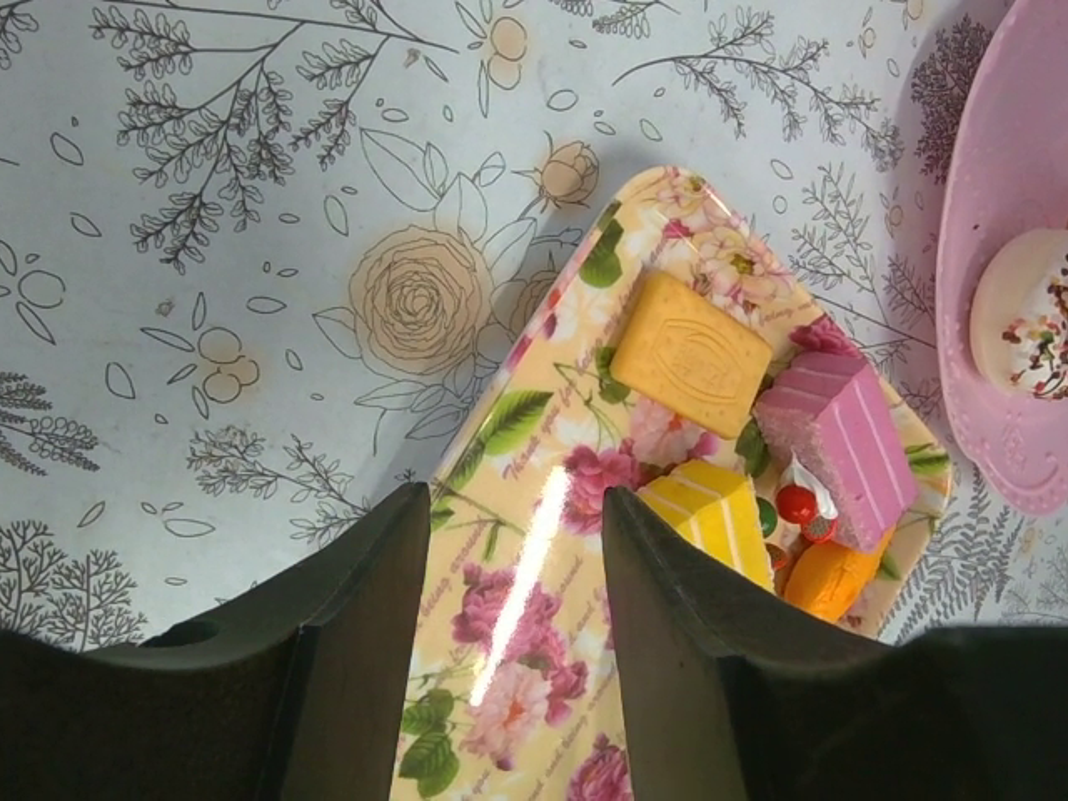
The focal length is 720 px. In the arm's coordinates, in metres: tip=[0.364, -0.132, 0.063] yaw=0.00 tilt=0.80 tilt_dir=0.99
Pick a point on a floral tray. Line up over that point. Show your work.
Floral tray: at (511, 718)
Spot straight below the gripper: (419, 436)
Offset right in the image ~ 0.026 m
Offset up in the image ~ -0.095 m
Image right, in the arm's axes = (cos(yaw), sin(yaw)) = (cos(0.00), sin(0.00)) = (1.000, 0.000)
Image up, in the arm's axes = (-sin(yaw), cos(yaw)) = (0.000, 1.000)
Move = offset right * image right + offset up * image up = 0.026 * (1.000, 0.000) + (-0.095) * (0.000, 1.000) = (0.026, -0.095) m
New position = tip + move = (0.364, -0.132) + (0.026, -0.095) = (0.390, -0.227) m
Length of the move = sqrt(0.026**2 + (-0.095)**2) = 0.098 m
Lined up before moving (within 0.02 m)? 0.098 >= 0.02, so no
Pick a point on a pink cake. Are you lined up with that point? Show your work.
Pink cake: at (821, 413)
Spot straight below the gripper: (419, 436)
Offset right in the image ~ 0.122 m
Offset up in the image ~ -0.001 m
Image right, in the arm's axes = (cos(yaw), sin(yaw)) = (cos(0.00), sin(0.00)) = (1.000, 0.000)
Image up, in the arm's axes = (-sin(yaw), cos(yaw)) = (0.000, 1.000)
Move = offset right * image right + offset up * image up = 0.122 * (1.000, 0.000) + (-0.001) * (0.000, 1.000) = (0.122, -0.001) m
New position = tip + move = (0.364, -0.132) + (0.122, -0.001) = (0.486, -0.133) m
Length of the move = sqrt(0.122**2 + (-0.001)**2) = 0.122 m
Lined up (within 0.02 m)? 0.122 >= 0.02, so no
